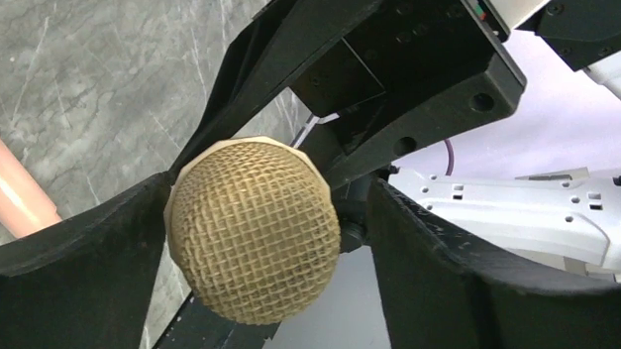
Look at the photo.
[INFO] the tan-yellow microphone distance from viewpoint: 10.5 cm
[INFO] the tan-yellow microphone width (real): 4.3 cm
